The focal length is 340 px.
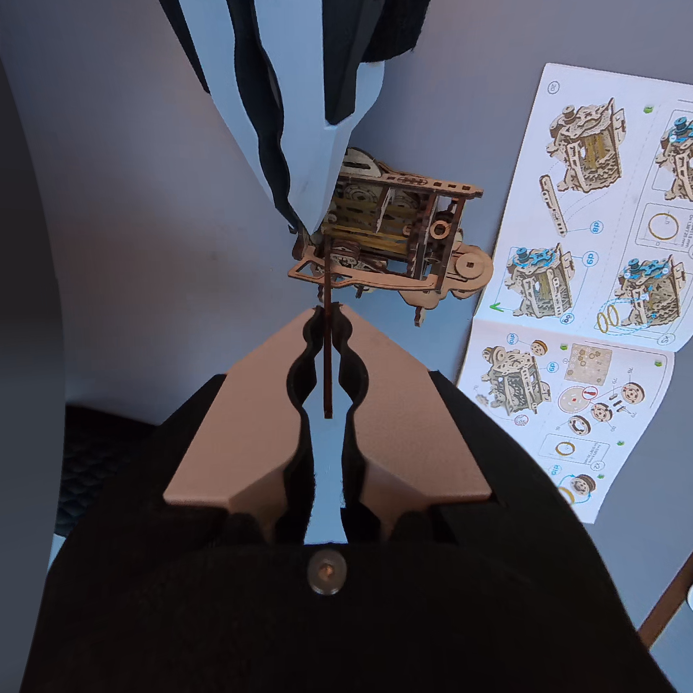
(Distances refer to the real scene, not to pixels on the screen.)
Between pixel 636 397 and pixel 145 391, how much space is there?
1.215 feet

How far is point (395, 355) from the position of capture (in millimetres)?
103

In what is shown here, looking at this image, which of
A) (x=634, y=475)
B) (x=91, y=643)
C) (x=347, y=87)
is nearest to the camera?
(x=91, y=643)

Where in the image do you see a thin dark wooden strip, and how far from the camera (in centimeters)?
(327, 366), 15.0 centimeters

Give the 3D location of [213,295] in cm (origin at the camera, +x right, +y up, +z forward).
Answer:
(-9.8, 3.8, 24.4)

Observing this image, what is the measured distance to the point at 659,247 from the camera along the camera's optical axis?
223 mm

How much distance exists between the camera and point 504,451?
0.075 meters

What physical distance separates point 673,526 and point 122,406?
18.16 inches

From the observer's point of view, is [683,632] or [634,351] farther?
[683,632]

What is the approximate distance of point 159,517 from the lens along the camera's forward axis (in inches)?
2.38

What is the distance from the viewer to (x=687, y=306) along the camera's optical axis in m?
0.230

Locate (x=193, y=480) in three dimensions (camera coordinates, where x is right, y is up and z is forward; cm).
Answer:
(-3.1, -2.7, 6.7)

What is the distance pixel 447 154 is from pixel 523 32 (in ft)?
0.238

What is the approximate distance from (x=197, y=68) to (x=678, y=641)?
1.823ft

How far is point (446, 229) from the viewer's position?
0.157 m

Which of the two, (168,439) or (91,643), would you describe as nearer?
(91,643)

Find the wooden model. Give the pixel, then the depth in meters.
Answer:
(391, 235), 0.168 meters

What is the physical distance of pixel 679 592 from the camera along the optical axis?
12.31 inches

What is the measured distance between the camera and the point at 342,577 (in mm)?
52
